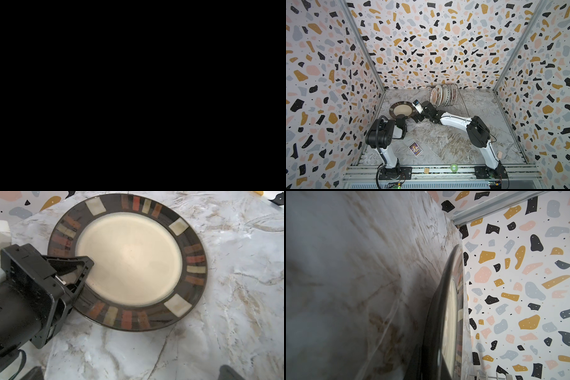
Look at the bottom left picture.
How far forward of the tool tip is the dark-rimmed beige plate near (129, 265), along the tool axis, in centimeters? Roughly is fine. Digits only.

19

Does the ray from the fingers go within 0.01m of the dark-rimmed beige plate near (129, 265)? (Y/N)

N

